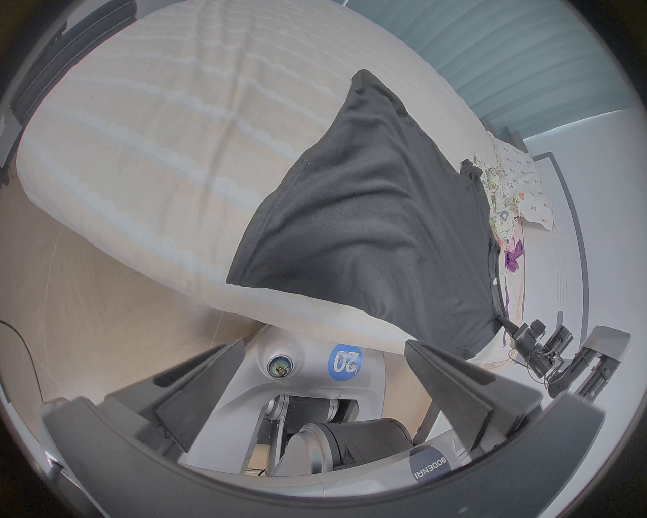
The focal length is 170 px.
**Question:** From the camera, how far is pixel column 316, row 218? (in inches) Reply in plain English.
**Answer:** Looking through the camera, pixel column 316, row 218 is about 6.9 inches away.

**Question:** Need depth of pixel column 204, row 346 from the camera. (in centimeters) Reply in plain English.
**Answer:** Relative to the camera, pixel column 204, row 346 sits at a depth of 45.4 centimeters.

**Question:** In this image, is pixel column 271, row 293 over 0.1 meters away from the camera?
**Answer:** Yes

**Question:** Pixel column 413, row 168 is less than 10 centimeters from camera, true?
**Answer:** No

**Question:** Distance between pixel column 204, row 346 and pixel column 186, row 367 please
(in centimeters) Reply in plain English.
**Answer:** Pixel column 204, row 346 and pixel column 186, row 367 are 56.3 centimeters apart.

